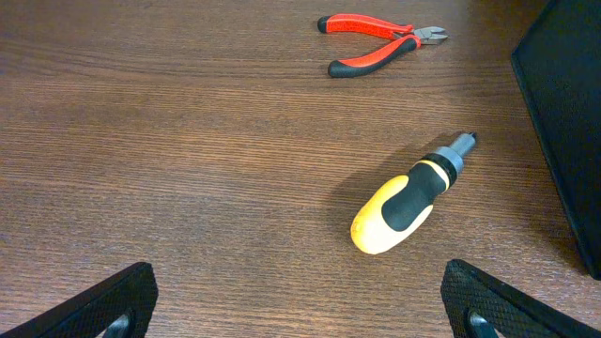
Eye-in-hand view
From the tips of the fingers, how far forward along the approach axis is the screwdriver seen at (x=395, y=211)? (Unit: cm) 6.6cm or so.
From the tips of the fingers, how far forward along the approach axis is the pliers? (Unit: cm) 20.4cm or so.
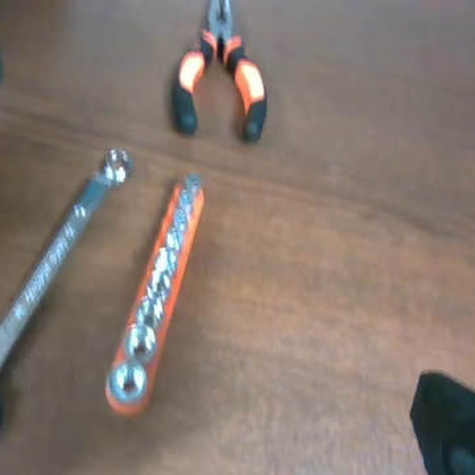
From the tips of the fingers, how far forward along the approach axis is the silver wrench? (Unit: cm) 16.8cm or so.
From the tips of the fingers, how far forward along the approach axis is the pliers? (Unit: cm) 27.5cm or so.
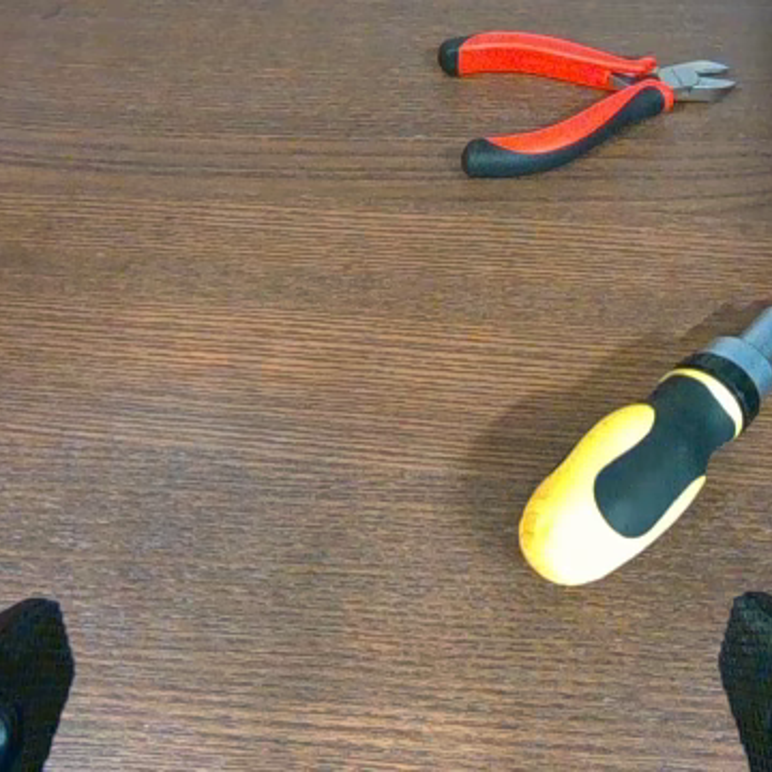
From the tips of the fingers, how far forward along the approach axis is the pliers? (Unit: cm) 20.5cm or so.
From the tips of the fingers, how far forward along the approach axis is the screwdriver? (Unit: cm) 6.6cm or so.
